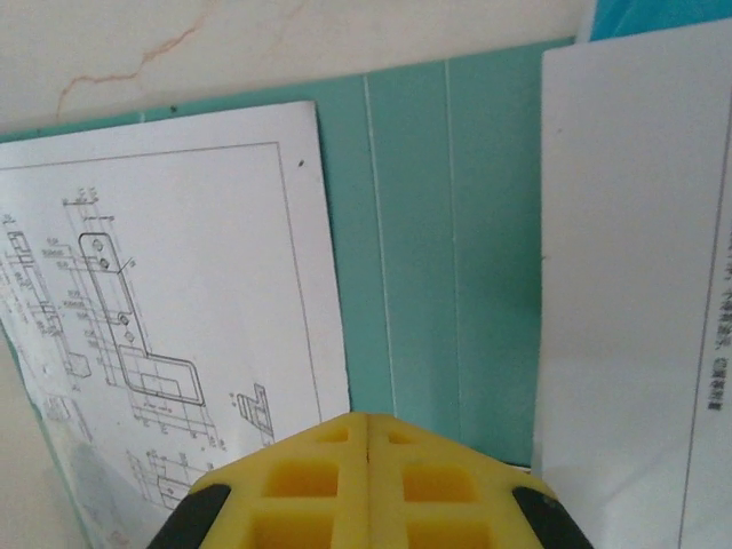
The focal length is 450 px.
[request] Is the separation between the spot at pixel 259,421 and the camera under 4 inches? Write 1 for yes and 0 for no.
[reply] 0
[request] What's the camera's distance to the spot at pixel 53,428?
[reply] I'd say 256 millimetres.
